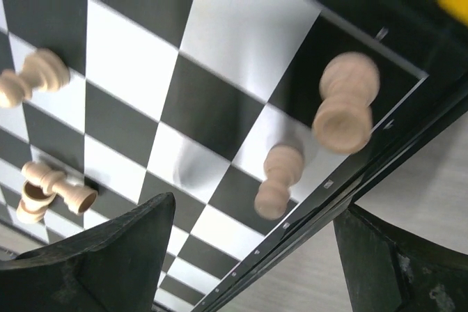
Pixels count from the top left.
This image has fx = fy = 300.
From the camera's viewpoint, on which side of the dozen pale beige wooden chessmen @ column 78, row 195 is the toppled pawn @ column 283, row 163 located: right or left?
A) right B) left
A) right
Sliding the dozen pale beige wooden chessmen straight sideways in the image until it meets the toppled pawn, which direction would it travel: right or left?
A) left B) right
B) right
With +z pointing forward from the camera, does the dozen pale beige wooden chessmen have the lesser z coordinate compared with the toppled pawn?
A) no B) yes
A) no
